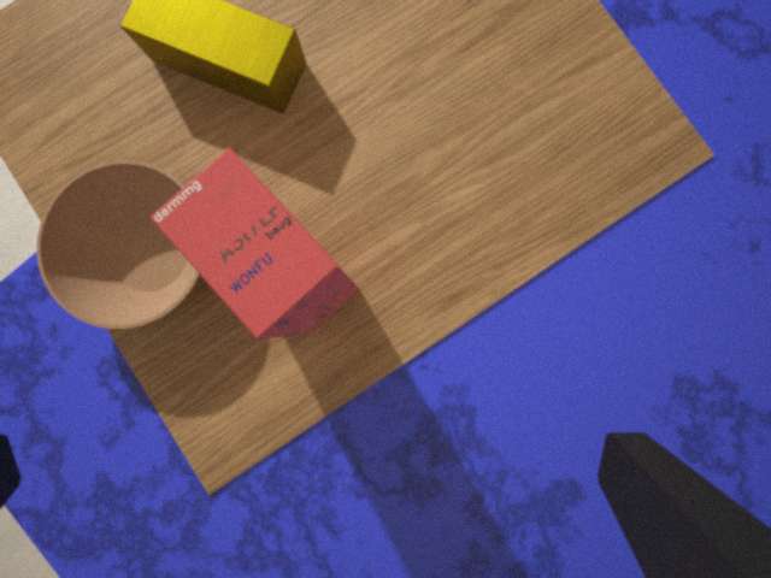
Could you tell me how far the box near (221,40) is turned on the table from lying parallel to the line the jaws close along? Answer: 23°
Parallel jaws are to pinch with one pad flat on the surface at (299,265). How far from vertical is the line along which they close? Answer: 0°
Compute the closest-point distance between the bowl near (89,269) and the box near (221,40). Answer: 0.08 meters
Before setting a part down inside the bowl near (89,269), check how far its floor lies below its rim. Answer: 0.04 meters
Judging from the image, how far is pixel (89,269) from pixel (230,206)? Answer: 0.19 meters
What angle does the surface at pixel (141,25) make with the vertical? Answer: 89°
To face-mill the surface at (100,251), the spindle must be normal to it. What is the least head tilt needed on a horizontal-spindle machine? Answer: 47°
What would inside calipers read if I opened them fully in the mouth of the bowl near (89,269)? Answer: 0.11 meters
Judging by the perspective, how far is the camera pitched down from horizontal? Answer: 86°
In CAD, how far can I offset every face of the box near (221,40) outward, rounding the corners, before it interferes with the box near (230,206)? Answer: 0.08 meters
